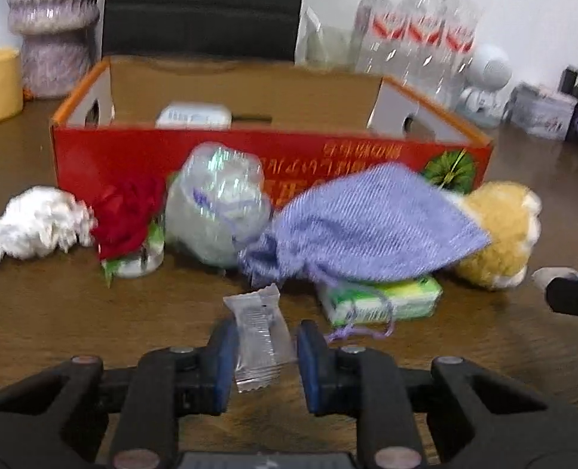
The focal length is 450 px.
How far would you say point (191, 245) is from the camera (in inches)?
9.70

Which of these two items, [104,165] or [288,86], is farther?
[288,86]

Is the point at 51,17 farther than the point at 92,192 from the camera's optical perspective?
Yes

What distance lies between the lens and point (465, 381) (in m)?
0.086

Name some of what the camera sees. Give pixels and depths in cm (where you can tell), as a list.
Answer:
- clear plastic sachet (256,337)
- flower vase (52,11): 46.3 cm
- green tissue pack (381,298): 23.7 cm
- iridescent ball (217,202): 23.7 cm
- purple drawstring pouch (366,226): 24.3 cm
- red cardboard box (127,155): 27.1 cm

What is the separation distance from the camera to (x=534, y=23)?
2.230ft

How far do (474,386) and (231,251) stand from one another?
0.565ft

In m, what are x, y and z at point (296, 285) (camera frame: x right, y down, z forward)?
(0.005, 0.031, 0.267)

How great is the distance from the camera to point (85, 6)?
49.3 cm

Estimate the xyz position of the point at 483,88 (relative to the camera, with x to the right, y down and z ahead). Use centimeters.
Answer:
(33.3, -24.5, 68.2)

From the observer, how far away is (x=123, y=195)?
0.246m

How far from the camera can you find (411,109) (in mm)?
459

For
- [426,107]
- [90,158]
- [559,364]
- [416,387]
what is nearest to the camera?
[416,387]

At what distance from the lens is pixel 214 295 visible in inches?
9.95

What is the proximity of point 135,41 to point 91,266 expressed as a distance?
383 mm

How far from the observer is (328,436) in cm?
18.2

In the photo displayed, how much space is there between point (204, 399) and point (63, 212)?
203mm

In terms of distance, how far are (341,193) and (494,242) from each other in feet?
0.336
